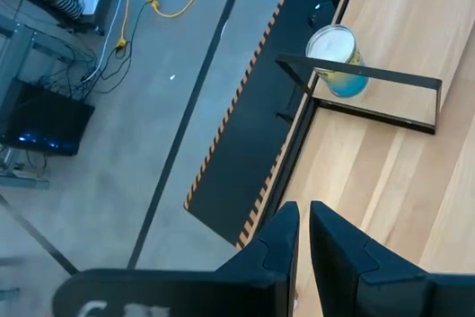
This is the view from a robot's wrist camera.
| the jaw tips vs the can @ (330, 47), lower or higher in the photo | Lower. |
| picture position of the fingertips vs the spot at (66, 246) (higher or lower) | Higher. |
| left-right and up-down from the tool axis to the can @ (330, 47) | Right 0.065 m, then up 0.069 m. |
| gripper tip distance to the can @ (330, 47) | 0.340 m. |
